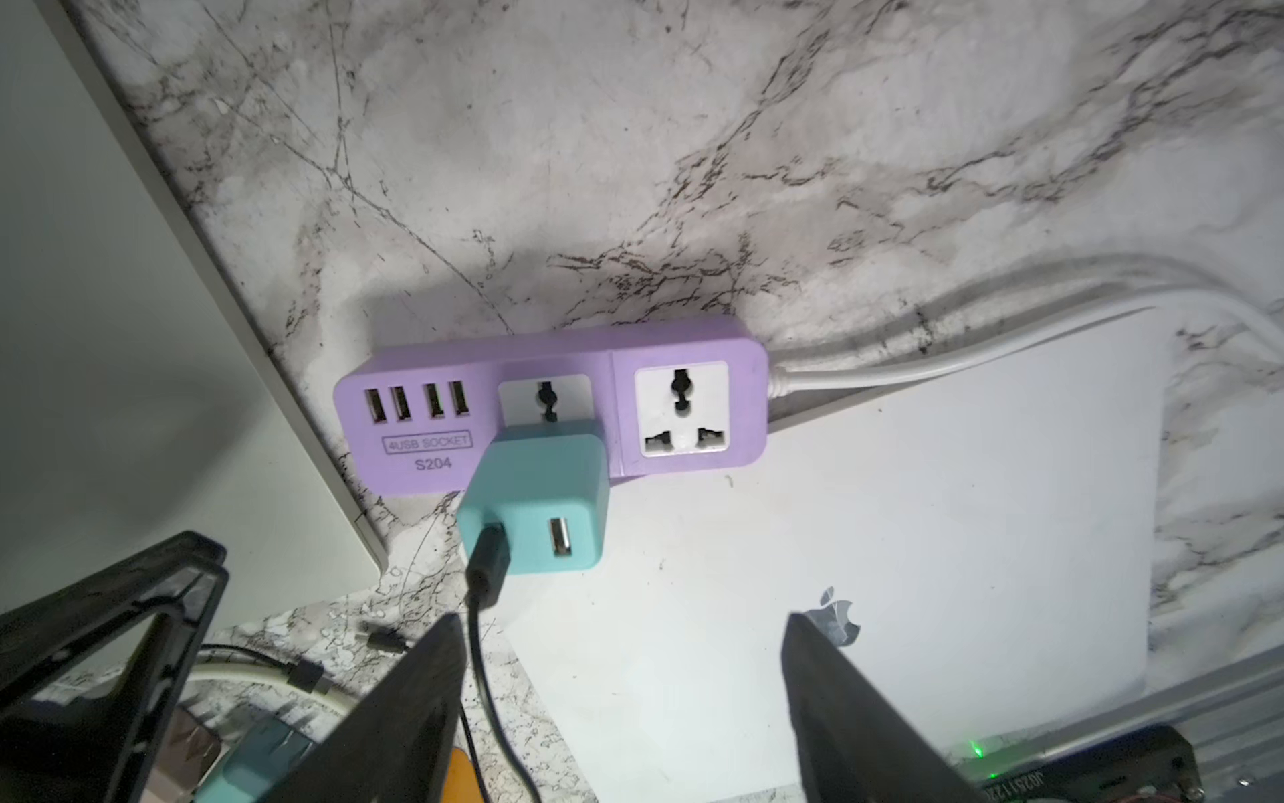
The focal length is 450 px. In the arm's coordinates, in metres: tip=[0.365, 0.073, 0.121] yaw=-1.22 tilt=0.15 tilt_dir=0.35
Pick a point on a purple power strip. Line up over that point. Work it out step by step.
Purple power strip: at (689, 362)
Where the gripper would land: (630, 460)
Error right in the image ≈ 0.021 m
Error up in the image ≈ 0.037 m
Image right, in the arm's axes = (cos(yaw), sin(yaw)) = (cos(-1.22), sin(-1.22)) = (0.344, -0.939)
Image up, in the arm's axes = (-sin(yaw), cos(yaw)) = (0.939, 0.344)
Move = error right × image right + error up × image up = 0.021 × (0.344, -0.939) + 0.037 × (0.939, 0.344) = (0.042, -0.007) m
Target = tip + move = (0.365, 0.073) + (0.042, -0.007) = (0.407, 0.066) m
Length of the move = √(0.042² + (-0.007)²) = 0.043 m
Already lined up (within 0.02 m)? 0.043 ≥ 0.02, so no
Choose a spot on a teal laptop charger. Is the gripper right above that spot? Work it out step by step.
Teal laptop charger: at (534, 507)
Where the gripper would land: (630, 460)
Error right in the image ≈ -0.026 m
Error up in the image ≈ 0.010 m (measured parallel to the ground, though from here the point appears below the landing spot)
Image right, in the arm's axes = (cos(yaw), sin(yaw)) = (cos(-1.22), sin(-1.22)) = (0.344, -0.939)
Image up, in the arm's axes = (-sin(yaw), cos(yaw)) = (0.939, 0.344)
Move = error right × image right + error up × image up = -0.026 × (0.344, -0.939) + 0.010 × (0.939, 0.344) = (0.000, 0.028) m
Target = tip + move = (0.365, 0.073) + (0.000, 0.028) = (0.365, 0.101) m
Length of the move = √(0.000² + 0.028²) = 0.028 m
Lined up (within 0.02 m)? 0.028 ≥ 0.02, so no
